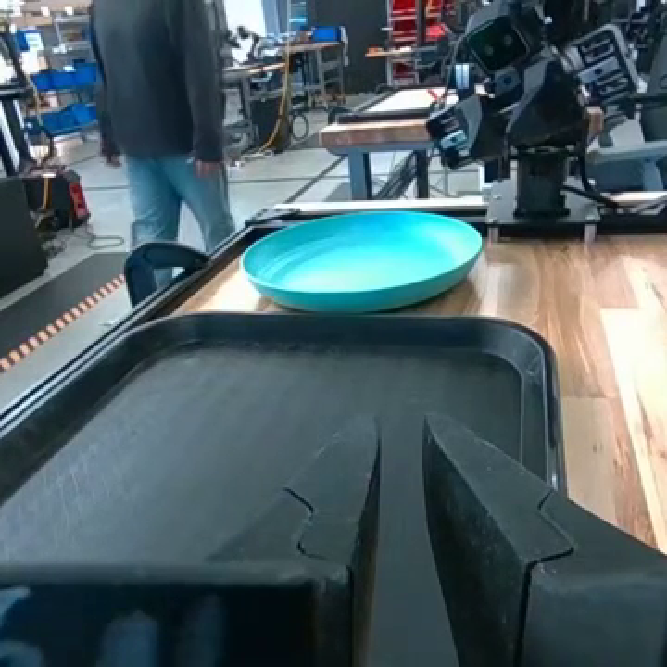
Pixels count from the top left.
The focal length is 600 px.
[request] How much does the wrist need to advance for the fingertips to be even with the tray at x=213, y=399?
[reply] roughly 0.308 m
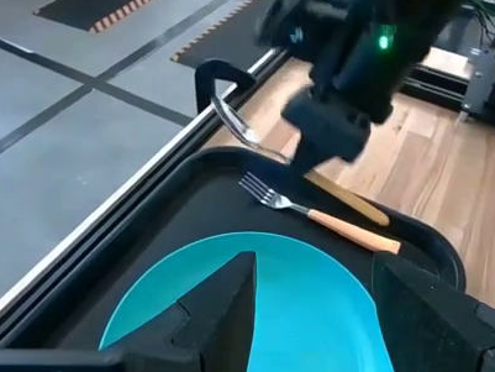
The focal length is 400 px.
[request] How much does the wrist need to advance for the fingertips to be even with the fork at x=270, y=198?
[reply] roughly 0.370 m
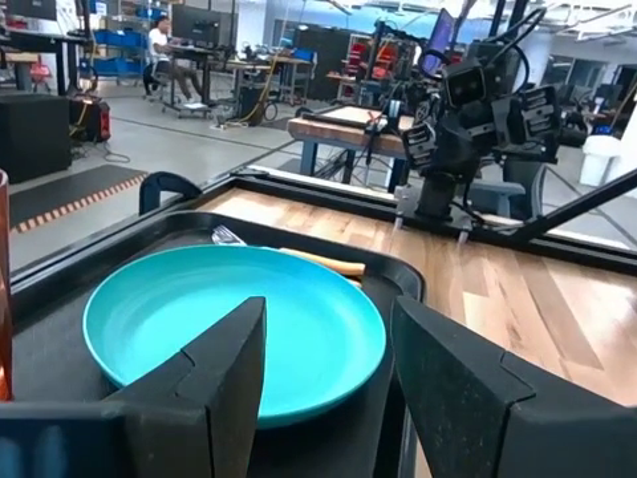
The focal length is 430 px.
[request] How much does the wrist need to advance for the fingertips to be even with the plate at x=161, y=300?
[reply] roughly 0.257 m
